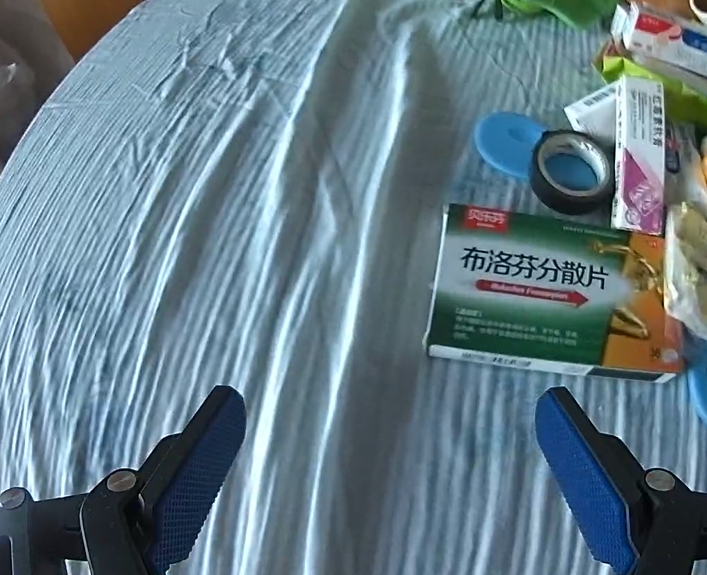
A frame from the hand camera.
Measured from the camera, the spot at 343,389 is 0.216m away.
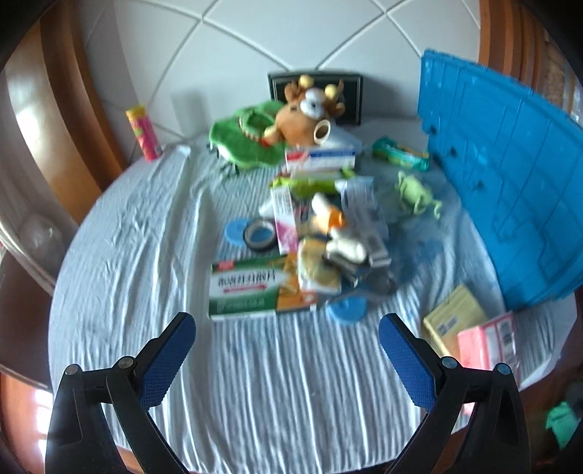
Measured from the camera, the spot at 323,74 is 0.490m away.
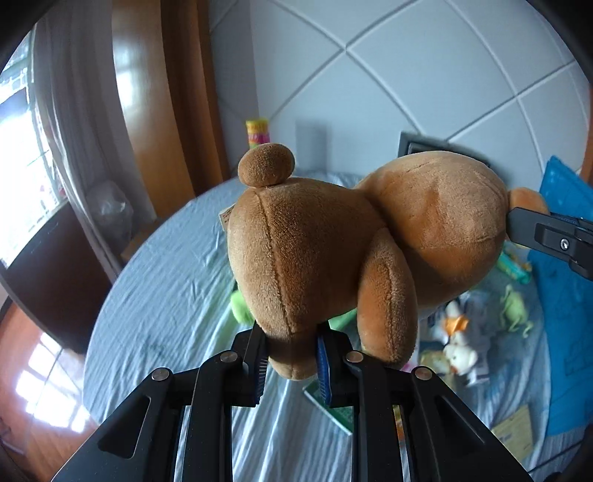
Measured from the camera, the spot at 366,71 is 0.489m away.
